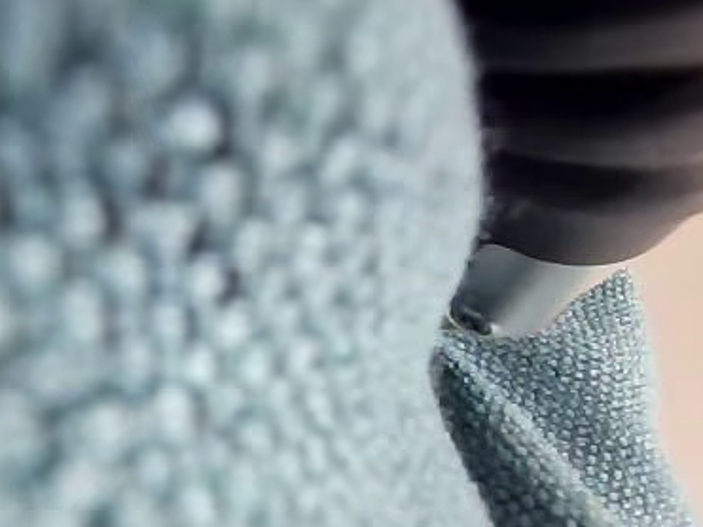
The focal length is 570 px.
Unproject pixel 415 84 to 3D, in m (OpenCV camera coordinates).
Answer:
(0.007, -0.021, 0.069)

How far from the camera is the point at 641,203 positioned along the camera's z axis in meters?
0.076

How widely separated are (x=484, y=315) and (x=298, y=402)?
4.9 centimetres

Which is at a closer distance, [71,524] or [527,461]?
[71,524]

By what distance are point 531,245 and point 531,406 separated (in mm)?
32

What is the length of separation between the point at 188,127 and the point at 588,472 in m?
0.078

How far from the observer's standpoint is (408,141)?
0.233 feet

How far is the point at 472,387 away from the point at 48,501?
0.065 metres

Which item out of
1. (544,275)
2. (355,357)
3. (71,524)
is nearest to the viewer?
(71,524)

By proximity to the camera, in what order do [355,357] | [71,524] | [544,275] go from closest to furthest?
[71,524]
[355,357]
[544,275]

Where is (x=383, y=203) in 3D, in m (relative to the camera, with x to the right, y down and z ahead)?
(0.004, -0.007, 0.070)

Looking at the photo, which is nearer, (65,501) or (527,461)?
(65,501)

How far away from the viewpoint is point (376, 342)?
7.3 cm

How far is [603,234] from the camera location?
0.270ft

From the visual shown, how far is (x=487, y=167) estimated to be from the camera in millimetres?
82

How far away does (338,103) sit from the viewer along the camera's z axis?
0.204 ft

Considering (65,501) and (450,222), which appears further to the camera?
(450,222)

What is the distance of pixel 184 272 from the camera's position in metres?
0.056

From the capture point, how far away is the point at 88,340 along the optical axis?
0.169 feet

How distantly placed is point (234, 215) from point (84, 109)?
0.69 inches

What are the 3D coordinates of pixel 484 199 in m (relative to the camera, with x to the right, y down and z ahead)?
(0.018, -0.009, 0.085)

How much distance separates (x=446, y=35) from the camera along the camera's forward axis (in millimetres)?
69
